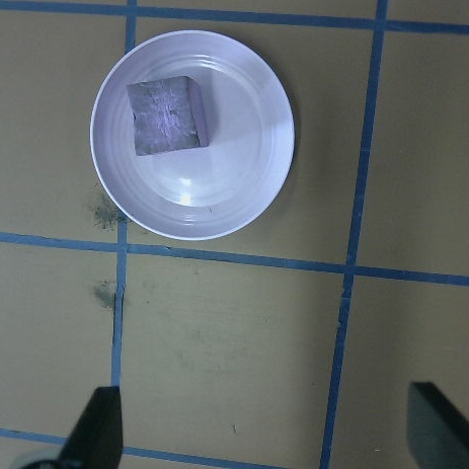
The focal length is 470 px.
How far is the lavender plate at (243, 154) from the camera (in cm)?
44.5
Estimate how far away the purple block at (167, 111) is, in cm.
40.6
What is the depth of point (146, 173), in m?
0.482
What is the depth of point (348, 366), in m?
0.498
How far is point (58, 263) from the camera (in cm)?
51.1
